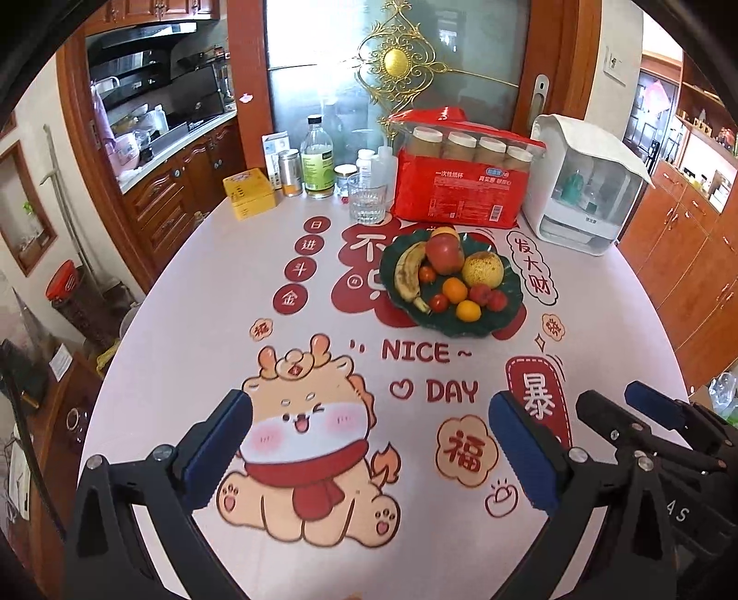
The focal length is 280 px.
Estimate the real-world distance between the spot at column 534, row 191 and the table at column 194, row 332. Give it in centimeters. A rough figure will do.
~72 centimeters.
Estimate the real-world distance between the spot at column 345, row 364 and the plate at column 501, row 318. Give it in centimeters. A rough figure will do.
~23 centimeters.
Estimate the real-world distance between the spot at column 466, row 365 and the spot at column 226, row 525. Give it in centimeters. A rough figure will do.
~36 centimeters.
Estimate the real-world distance between the spot at column 172, row 180 and the spot at column 168, row 286. Give it in centimeters. A rough figure will do.
~115 centimeters.
Is the table at column 194, row 332 more than 80 centimeters from where the picture was taken? (yes/no)
No.
What's the depth to the plate at column 501, row 318? Give it in centimeters. A rough figure will do.
~38 centimeters.
So is the spot at column 168, row 286 further from the camera than 100 centimeters, would you say? (yes/no)
No.
Say which is nearer to the lens: the spot at column 466, row 365 or the spot at column 226, row 525.
The spot at column 226, row 525.
